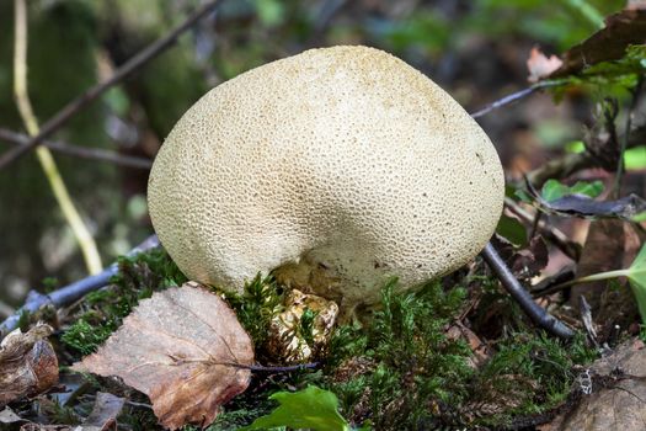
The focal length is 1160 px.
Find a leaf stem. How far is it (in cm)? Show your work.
Position in the image: (583, 281)
Opposite edges: (534, 293), (629, 270)
Span in pixels = sqrt((629 - 534)^2 + (293 - 270)^2) = 98 px
True span ≈ 2.4 cm
Distance = focal length * true span / span in pixels = 1160 * 2.4 / 98 = 28.4 cm
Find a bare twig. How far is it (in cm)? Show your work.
Position in the image: (626, 137)
Opposite edges: (615, 196), (640, 76)
Span in pixels = sqrt((640 - 615)^2 + (196 - 76)^2) = 123 px
True span ≈ 3.6 cm
Distance = focal length * true span / span in pixels = 1160 * 3.6 / 123 = 34.0 cm
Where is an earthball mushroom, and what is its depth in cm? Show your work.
Position in the image: (325, 177)
Opposite edges: (150, 185), (502, 173)
Span in pixels = sqrt((502 - 150)^2 + (185 - 173)^2) = 352 px
True span ≈ 8.0 cm
Distance = focal length * true span / span in pixels = 1160 * 8.0 / 352 = 26.4 cm
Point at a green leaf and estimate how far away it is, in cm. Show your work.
Position in the image: (564, 190)
Opposite edges: (540, 191), (602, 187)
Span in pixels = sqrt((602 - 540)^2 + (191 - 187)^2) = 62 px
True span ≈ 1.7 cm
Distance = focal length * true span / span in pixels = 1160 * 1.7 / 62 = 31.8 cm
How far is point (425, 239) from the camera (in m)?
0.26
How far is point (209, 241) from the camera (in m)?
0.26
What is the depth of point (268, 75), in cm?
26.9
